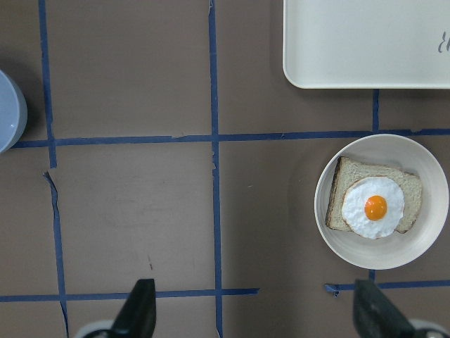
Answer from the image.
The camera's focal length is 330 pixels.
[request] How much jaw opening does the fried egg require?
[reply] 0.093 meters
